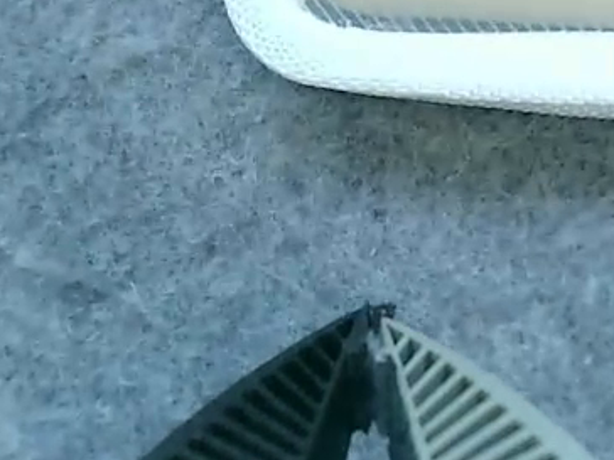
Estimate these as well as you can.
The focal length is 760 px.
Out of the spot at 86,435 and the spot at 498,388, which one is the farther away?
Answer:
the spot at 86,435
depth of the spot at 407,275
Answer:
about 13.8 cm
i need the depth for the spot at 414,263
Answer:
about 13.8 cm
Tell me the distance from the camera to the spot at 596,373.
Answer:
about 12.6 cm
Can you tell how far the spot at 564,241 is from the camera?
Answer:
about 12.9 cm
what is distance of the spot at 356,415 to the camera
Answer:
about 12.3 cm
